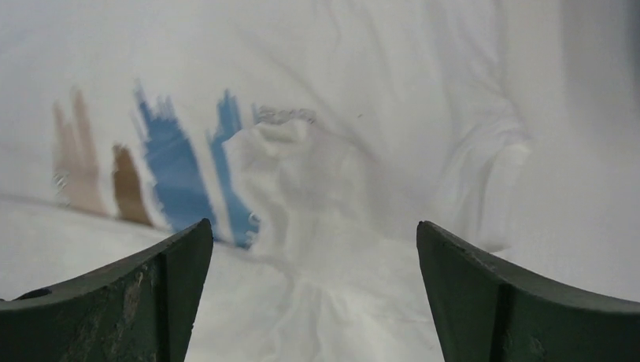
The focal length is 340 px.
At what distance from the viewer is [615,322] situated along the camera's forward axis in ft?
0.163

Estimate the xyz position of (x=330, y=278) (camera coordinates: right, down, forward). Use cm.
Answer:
(0.8, 7.8, 27.1)

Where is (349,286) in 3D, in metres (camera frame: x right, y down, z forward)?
(0.023, 0.084, 0.269)

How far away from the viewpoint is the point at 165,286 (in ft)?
0.339

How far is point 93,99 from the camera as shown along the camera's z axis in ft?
0.995

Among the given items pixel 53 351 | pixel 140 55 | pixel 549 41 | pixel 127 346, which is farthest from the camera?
pixel 140 55

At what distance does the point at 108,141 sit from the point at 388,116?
9.60 inches

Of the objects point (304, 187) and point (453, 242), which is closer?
point (453, 242)

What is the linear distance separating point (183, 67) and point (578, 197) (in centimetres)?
33.6

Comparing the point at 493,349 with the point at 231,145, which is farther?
the point at 231,145

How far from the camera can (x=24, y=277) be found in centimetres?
30.2

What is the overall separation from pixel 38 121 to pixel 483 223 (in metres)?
0.395

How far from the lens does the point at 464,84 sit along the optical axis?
0.267 meters

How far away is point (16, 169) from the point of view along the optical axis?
1.012 ft

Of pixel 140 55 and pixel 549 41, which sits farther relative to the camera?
pixel 140 55

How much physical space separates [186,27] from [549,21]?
0.981 ft

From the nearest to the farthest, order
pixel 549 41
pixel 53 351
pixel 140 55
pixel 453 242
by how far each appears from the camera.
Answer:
pixel 53 351 → pixel 453 242 → pixel 549 41 → pixel 140 55

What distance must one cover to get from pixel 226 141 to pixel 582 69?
28.8 centimetres

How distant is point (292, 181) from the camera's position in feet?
0.914

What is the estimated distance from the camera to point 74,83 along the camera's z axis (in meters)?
0.306

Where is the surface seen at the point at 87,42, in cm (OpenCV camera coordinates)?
(-21.1, -12.6, 30.7)

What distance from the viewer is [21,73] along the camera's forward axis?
0.313 metres
